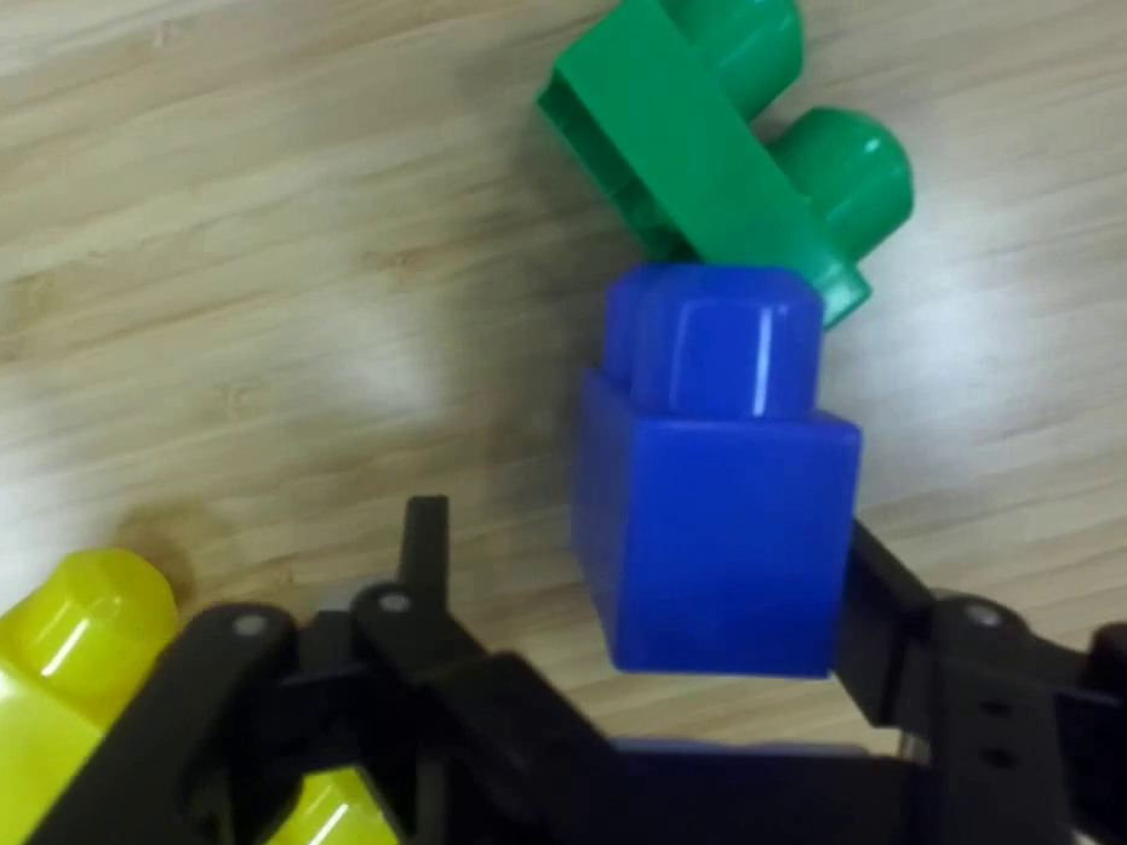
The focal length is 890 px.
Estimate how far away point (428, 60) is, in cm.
16.5
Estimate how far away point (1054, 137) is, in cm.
16.8
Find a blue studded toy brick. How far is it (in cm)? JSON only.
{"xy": [713, 507], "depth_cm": 12.3}
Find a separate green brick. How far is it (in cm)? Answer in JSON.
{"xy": [664, 83], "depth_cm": 12.9}
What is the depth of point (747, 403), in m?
0.123
